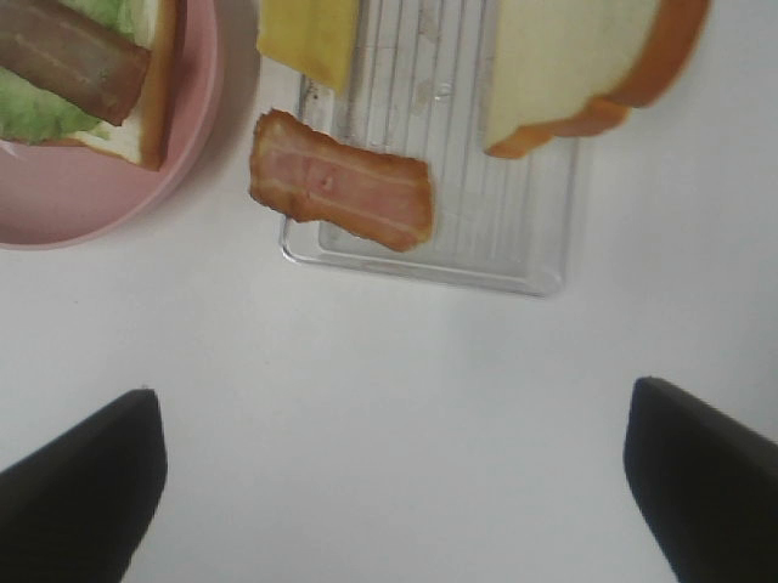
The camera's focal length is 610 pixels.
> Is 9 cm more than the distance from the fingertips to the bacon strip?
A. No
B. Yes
A
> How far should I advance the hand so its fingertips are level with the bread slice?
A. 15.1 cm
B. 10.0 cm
A
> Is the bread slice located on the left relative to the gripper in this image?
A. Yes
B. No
B
